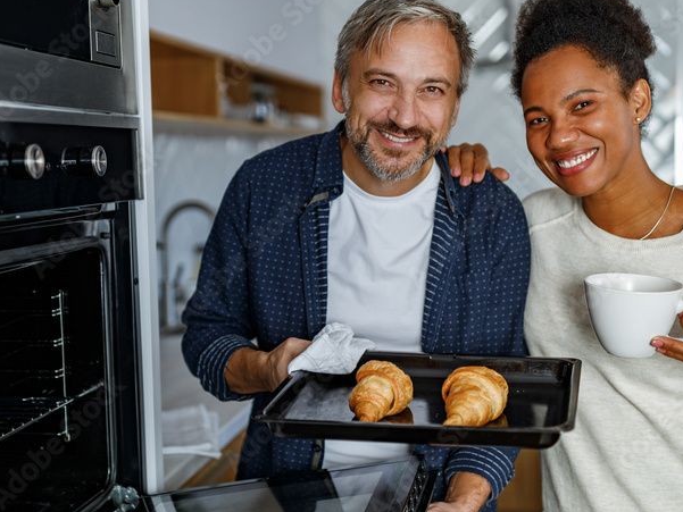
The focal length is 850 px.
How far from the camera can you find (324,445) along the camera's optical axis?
1.39 m

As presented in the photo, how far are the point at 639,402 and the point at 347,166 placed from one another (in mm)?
603

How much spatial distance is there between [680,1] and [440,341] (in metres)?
2.75

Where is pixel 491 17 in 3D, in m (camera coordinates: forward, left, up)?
(3.72, -0.66, 1.05)

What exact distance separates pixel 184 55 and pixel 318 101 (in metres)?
1.31

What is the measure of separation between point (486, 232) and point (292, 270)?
1.06 ft

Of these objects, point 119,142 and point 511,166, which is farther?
point 511,166

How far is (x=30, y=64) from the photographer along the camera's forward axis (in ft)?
2.77

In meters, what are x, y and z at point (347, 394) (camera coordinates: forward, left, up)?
(1.17, -0.01, -0.19)

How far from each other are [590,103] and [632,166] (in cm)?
13

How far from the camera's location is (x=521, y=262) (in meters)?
1.38

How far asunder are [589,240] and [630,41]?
1.02ft

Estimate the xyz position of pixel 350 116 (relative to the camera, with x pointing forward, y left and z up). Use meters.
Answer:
(1.35, -0.01, 0.22)

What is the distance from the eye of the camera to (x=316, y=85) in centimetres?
370

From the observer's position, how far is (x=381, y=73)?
1.30m

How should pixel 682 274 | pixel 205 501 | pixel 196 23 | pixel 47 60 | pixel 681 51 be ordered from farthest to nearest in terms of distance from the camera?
1. pixel 681 51
2. pixel 196 23
3. pixel 682 274
4. pixel 205 501
5. pixel 47 60

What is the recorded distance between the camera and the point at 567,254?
1370 mm

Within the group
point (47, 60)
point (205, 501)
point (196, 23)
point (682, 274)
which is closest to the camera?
point (47, 60)

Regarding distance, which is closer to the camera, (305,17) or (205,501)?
(205,501)

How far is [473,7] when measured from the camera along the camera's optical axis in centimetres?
374

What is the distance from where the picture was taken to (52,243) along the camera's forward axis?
936mm

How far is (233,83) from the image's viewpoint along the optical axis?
2.67m

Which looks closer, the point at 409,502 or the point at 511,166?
the point at 409,502
